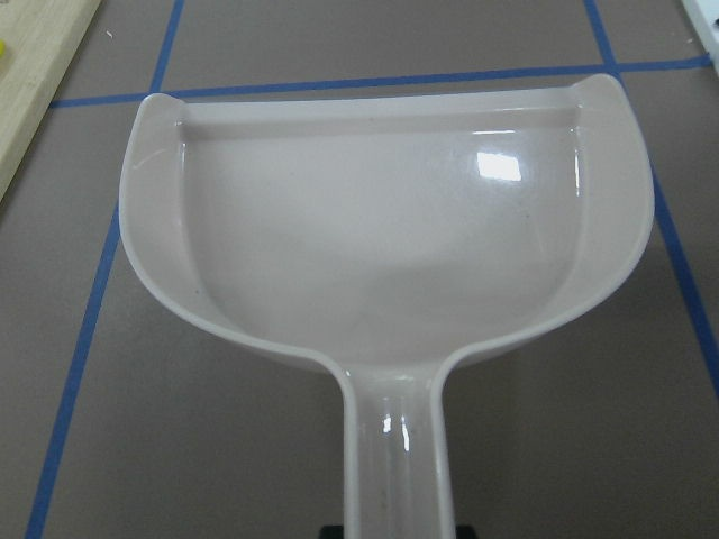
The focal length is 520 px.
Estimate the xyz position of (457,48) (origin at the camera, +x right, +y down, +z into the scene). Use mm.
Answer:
(85, -195, 454)

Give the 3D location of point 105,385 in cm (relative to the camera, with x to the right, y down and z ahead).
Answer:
(-16.3, 7.2, 33.3)

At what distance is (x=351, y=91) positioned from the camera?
440 millimetres

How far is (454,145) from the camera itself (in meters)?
0.26

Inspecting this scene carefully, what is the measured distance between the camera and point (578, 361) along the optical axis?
1.029ft

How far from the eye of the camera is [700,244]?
34.4 cm

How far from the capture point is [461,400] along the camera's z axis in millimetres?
308

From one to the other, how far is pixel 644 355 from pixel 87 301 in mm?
365

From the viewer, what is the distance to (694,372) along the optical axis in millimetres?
304

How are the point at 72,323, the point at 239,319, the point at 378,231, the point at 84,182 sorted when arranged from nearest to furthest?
the point at 239,319 < the point at 378,231 < the point at 72,323 < the point at 84,182

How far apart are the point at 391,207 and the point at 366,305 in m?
0.05

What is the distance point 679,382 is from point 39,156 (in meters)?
0.50

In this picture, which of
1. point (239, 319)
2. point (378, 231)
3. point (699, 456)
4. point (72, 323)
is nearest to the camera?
point (239, 319)

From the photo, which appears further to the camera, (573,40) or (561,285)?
(573,40)

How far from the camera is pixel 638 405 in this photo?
29.8 cm

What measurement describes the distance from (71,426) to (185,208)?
17.7cm

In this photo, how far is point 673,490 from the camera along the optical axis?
0.28 metres

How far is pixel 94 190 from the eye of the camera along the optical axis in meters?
0.41

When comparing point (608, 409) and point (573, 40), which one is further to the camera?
point (573, 40)

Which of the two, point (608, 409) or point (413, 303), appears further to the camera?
point (608, 409)

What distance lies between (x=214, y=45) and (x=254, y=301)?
351 mm

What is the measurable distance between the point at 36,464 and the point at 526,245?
30.8 centimetres

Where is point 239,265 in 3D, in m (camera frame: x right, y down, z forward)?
(-0.055, -0.003, 0.238)
